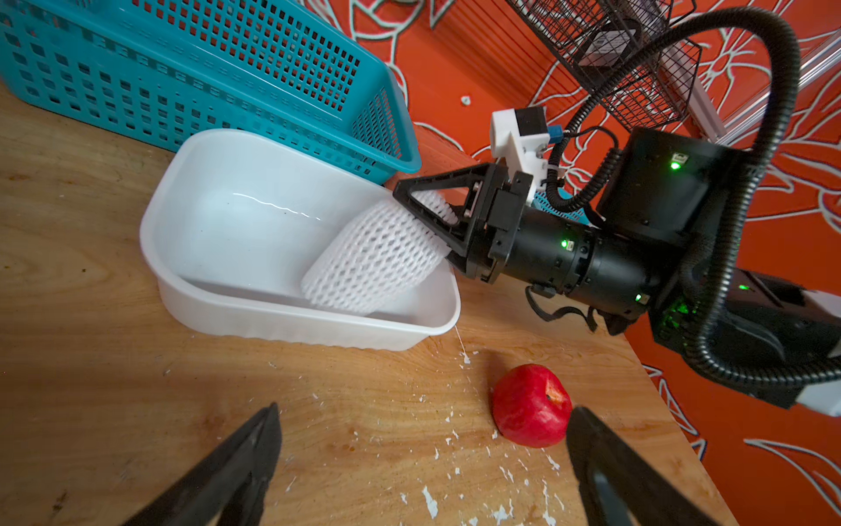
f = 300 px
Question: How far would my fingertips travel in a straight line to get to the shallow white plastic tub at column 291, row 323? Use centimeters.
Answer: 13.8

